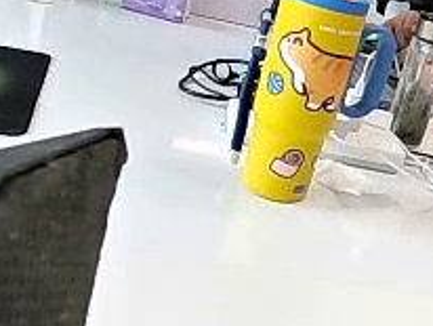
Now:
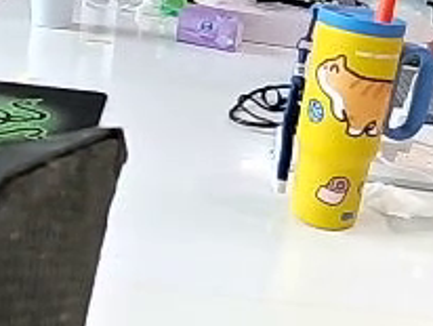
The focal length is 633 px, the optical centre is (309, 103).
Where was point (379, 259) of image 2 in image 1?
[329, 232]
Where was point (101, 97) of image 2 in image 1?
[46, 59]
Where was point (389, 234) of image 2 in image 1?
[338, 209]
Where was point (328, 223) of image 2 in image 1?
[280, 196]
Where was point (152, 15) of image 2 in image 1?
out of view
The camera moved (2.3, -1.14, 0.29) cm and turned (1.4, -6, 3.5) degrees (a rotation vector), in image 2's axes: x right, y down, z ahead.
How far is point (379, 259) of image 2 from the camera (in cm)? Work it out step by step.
Match in image 1: (329, 232)
Lens distortion: small
Corrected for the turn = (329, 232) rotated by (-1.4, 6, -3.5) degrees = (405, 246)
Disparity in x = 405 - 379 = 26 px
Pixels from centre = 405 - 309 = 96 px
Depth = (focal length * move right - pixels from centre * move ahead) / disparity = (633 * 2.3 - 96 * 0.29) / 26 = (1455.9 - 27.84) / 26 = 1428.06 / 26 = 54.9 cm
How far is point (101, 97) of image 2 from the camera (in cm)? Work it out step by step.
Match in image 1: (46, 59)
Lens distortion: small
Corrected for the turn = (46, 59) rotated by (-1.4, 6, -3.5) degrees = (119, 89)
Disparity in x = 119 - 101 = 18 px
Pixels from centre = 119 - 309 = -190 px
Depth = (focal length * move right - pixels from centre * move ahead) / disparity = (633 * 2.3 - (-190) * 0.29) / 18 = (1455.9 - (-55.1)) / 18 = 1511 / 18 = 83.9 cm
